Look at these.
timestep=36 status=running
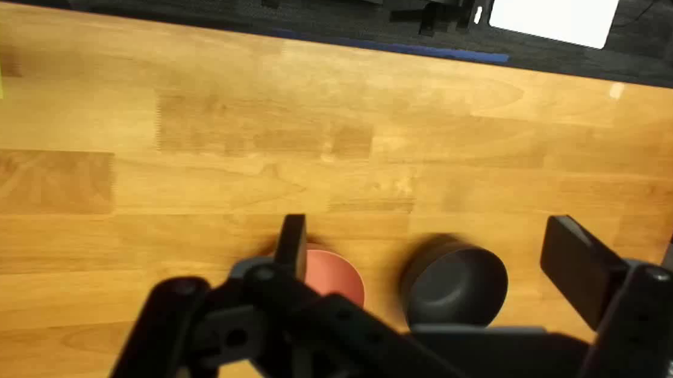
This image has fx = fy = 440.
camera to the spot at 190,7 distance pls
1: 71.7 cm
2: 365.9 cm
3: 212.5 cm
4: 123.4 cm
4: 123.4 cm
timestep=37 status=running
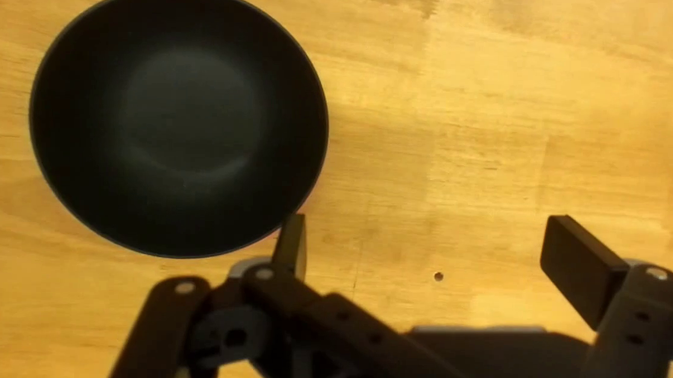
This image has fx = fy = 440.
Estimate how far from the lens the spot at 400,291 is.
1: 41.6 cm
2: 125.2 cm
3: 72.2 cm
1: 41.6 cm
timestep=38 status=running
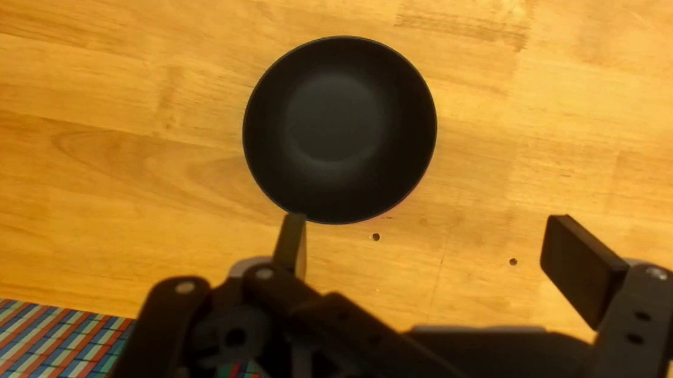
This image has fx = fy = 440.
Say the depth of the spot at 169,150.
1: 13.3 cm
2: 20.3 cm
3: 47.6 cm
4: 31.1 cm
3: 47.6 cm
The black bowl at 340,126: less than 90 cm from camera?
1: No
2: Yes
2: Yes
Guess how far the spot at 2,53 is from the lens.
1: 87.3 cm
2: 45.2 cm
2: 45.2 cm
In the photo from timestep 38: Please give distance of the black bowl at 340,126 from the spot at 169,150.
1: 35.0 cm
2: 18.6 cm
2: 18.6 cm
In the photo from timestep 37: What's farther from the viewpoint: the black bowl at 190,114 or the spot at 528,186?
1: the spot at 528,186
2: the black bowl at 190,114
1: the spot at 528,186
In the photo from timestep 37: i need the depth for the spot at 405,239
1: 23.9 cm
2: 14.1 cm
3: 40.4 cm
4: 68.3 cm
3: 40.4 cm
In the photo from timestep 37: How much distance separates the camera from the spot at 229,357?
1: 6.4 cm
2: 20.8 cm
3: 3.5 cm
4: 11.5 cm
4: 11.5 cm
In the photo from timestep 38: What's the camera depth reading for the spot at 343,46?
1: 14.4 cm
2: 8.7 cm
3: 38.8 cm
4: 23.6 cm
3: 38.8 cm
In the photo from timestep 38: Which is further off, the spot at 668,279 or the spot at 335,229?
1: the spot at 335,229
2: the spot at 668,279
1: the spot at 335,229
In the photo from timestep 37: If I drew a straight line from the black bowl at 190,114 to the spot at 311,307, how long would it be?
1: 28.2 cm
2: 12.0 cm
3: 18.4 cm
1: 28.2 cm
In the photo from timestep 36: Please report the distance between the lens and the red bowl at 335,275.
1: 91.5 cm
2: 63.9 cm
2: 63.9 cm
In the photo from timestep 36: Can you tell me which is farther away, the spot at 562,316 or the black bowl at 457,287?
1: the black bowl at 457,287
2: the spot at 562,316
2: the spot at 562,316
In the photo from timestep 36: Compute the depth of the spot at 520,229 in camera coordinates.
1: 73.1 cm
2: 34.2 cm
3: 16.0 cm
1: 73.1 cm
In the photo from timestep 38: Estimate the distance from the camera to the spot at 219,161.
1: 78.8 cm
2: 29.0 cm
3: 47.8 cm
3: 47.8 cm
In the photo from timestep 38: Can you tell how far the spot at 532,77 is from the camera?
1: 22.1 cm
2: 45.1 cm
2: 45.1 cm
